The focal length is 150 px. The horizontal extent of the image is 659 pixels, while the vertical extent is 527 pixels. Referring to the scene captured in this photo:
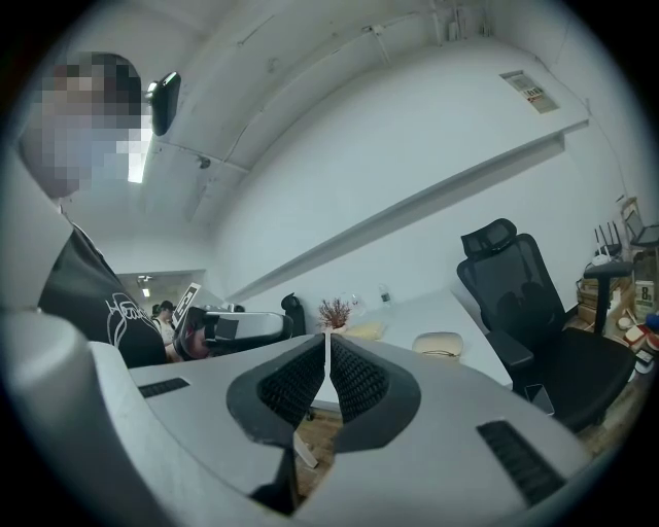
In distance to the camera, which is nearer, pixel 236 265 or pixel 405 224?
pixel 405 224

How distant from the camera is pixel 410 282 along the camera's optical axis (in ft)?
3.787

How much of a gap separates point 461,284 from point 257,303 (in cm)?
237.8

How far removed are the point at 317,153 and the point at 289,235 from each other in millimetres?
860

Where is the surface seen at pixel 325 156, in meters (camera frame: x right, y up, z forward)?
(-0.038, 0.974, 1.304)

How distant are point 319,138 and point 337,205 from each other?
78.2 cm

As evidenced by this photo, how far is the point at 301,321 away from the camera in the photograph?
57.36 inches

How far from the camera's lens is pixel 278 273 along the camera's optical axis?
5.999ft

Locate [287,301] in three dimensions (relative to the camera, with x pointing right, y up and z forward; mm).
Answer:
(-460, -443, 1635)

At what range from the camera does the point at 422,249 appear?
1100 mm

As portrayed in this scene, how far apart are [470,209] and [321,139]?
145.9 centimetres

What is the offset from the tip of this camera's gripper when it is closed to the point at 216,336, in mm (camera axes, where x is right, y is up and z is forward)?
(-108, -24, 22)

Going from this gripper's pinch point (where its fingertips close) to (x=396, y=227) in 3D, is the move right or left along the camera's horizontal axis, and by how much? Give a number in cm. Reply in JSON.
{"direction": "right", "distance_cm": 54.9}

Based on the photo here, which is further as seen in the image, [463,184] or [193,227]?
[193,227]

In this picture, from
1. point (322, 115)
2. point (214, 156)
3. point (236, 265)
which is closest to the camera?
point (322, 115)

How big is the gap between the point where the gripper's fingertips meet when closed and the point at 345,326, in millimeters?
870

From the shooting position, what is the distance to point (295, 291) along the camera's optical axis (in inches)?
68.44

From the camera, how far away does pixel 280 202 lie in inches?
62.81

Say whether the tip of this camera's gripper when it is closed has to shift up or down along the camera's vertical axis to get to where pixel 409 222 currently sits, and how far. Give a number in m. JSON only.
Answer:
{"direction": "up", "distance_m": 0.353}

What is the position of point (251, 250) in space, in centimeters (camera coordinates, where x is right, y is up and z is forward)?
(-100.5, 12.8, 187.5)

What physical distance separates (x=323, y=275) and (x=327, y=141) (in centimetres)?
132.3

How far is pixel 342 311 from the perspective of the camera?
0.896 m

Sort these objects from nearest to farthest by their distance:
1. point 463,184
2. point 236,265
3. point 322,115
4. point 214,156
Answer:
point 463,184, point 322,115, point 214,156, point 236,265

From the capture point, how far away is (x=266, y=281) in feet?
6.518

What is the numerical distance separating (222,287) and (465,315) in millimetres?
3080

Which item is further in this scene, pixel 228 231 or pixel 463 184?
pixel 228 231

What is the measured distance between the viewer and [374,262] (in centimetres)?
129.3
